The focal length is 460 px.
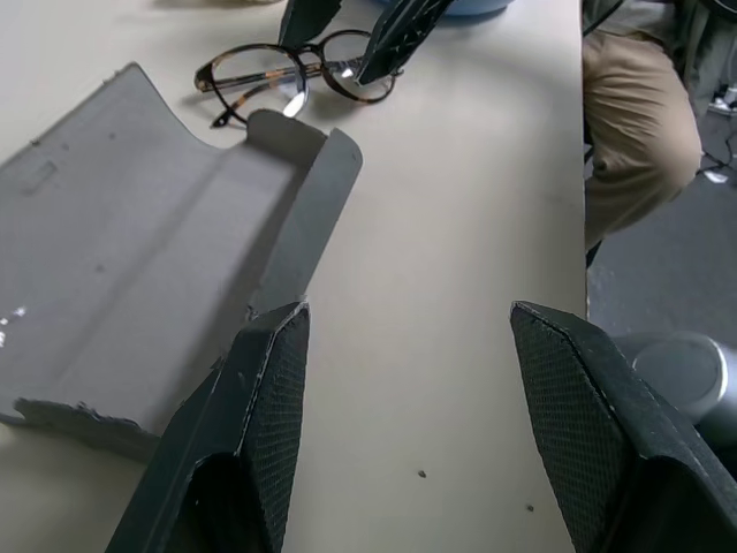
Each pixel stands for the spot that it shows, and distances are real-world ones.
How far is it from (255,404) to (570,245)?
20.7cm

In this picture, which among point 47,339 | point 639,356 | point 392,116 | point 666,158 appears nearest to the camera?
point 47,339

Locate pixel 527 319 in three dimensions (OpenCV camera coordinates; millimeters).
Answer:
(33, 8, 94)

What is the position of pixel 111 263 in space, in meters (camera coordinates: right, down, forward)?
(-0.105, -0.007, 0.184)

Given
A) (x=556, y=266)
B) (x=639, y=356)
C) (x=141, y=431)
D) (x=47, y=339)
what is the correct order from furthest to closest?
(x=639, y=356) → (x=556, y=266) → (x=47, y=339) → (x=141, y=431)

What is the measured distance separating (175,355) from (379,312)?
0.079m

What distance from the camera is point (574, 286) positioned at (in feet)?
0.697

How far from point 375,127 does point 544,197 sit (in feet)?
0.340

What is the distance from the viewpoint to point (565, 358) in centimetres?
7.5

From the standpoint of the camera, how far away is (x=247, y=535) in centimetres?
6.3

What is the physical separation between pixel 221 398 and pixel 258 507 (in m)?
0.016

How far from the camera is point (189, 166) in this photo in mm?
225

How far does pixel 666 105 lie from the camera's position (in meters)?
0.850

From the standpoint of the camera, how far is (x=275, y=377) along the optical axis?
2.89 inches

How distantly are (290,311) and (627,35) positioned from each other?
3.751ft

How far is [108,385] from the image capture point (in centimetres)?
15.4

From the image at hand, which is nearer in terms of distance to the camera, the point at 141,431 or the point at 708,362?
the point at 141,431

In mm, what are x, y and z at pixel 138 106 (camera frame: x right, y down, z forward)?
(-111, -84, 217)

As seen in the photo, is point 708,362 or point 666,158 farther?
point 666,158

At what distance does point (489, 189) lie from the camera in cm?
24.7

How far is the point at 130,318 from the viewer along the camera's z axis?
17.1 cm

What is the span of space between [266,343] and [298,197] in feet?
0.349

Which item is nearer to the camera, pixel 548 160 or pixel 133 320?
pixel 133 320
